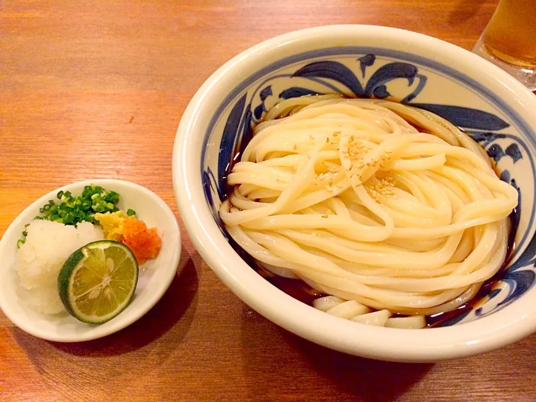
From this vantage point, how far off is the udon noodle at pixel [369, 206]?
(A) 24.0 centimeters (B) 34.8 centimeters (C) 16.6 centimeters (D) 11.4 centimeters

A

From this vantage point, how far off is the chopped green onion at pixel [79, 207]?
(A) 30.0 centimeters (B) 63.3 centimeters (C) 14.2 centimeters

A

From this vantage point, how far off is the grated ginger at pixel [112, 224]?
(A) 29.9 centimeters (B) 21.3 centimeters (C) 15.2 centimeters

A

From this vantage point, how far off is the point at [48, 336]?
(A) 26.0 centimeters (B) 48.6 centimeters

A

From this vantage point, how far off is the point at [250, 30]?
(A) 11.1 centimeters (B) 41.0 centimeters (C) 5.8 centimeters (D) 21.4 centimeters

B

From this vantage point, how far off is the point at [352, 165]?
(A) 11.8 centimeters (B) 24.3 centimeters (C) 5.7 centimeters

B

